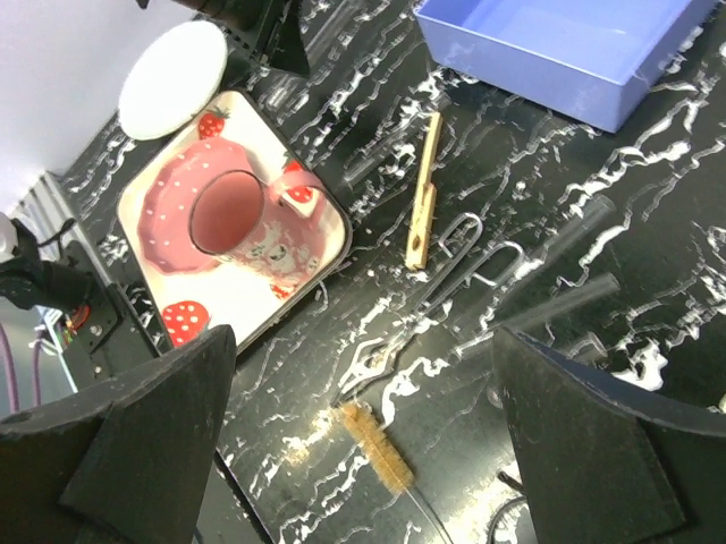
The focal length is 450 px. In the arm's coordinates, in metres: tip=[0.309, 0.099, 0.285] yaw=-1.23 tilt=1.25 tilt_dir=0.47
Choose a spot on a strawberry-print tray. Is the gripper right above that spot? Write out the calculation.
Strawberry-print tray: at (216, 294)
Going straight down, the gripper lands at: (483, 399)
Gap right in the image ≈ -0.309 m
Gap up in the image ≈ 0.138 m
Image right, in the arm's axes = (cos(yaw), sin(yaw)) = (cos(-1.23), sin(-1.23)) = (0.334, -0.942)
Image up, in the arm's axes = (-sin(yaw), cos(yaw)) = (0.942, 0.334)
Move = gap right × image right + gap up × image up = -0.309 × (0.334, -0.942) + 0.138 × (0.942, 0.334) = (0.027, 0.337) m
Goal = tip + move = (0.309, 0.099) + (0.027, 0.337) = (0.336, 0.436) m
Length of the move = √(0.027² + 0.337²) = 0.338 m
Lined up (within 0.02 m)? 0.338 ≥ 0.02, so no
